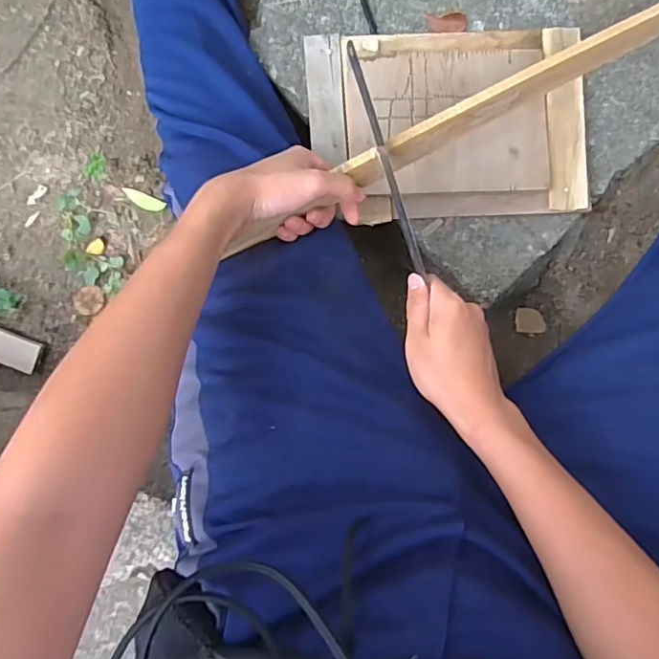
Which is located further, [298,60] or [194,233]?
[298,60]

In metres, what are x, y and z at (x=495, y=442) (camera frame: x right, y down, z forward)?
(0.128, 0.082, 0.412)

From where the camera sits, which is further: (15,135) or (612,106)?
(15,135)

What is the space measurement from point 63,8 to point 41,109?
0.444 ft

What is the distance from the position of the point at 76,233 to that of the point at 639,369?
67.8 centimetres

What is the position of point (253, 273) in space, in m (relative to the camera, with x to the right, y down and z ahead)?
(-0.064, -0.055, 0.496)

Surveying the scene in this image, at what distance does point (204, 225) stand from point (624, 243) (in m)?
0.548

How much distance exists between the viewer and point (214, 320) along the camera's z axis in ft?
1.590

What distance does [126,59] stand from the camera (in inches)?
28.17

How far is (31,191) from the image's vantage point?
753 millimetres

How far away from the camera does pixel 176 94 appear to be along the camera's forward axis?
0.568 meters

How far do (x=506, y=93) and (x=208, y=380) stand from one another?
1.234 feet

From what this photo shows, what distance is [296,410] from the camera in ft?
1.512

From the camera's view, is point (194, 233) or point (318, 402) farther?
point (318, 402)

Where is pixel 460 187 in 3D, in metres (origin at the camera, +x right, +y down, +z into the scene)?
(0.145, -0.157, 0.563)

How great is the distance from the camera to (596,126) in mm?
575

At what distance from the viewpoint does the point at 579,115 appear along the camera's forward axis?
551 mm

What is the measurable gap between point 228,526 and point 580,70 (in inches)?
20.52

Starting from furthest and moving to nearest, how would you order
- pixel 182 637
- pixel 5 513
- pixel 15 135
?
pixel 15 135 → pixel 182 637 → pixel 5 513

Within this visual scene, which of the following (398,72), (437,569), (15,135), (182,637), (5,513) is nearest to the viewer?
(5,513)

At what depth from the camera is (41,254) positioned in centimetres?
76.7

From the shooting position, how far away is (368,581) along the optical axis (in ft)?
1.264

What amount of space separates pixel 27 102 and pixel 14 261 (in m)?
0.211
